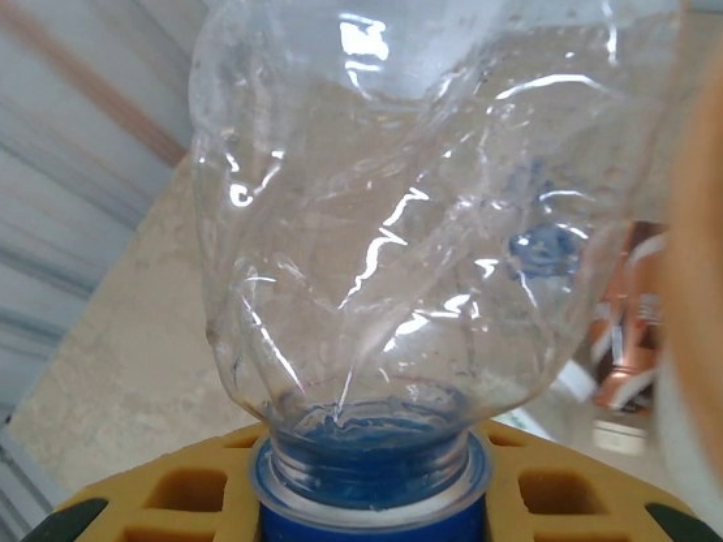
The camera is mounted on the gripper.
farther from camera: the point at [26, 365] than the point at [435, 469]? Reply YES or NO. YES.
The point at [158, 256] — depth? 24.9 inches.
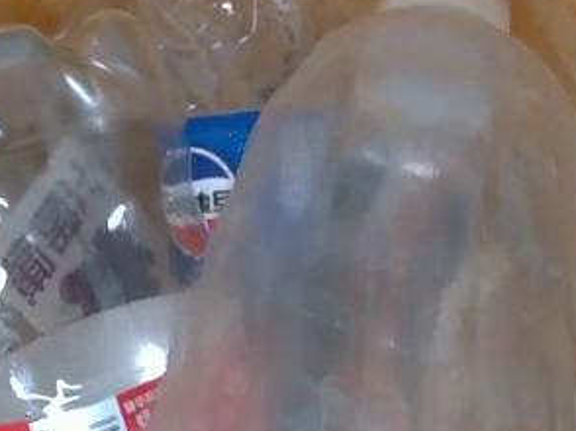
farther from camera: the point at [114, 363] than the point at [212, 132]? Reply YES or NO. NO.
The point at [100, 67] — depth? 6.5 inches.
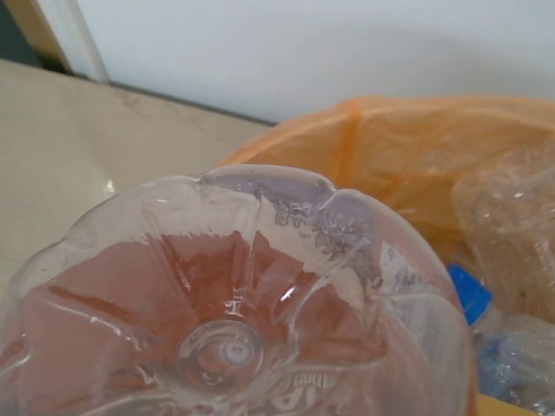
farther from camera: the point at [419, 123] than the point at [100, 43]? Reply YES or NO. NO.
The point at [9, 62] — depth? 25.4 inches.
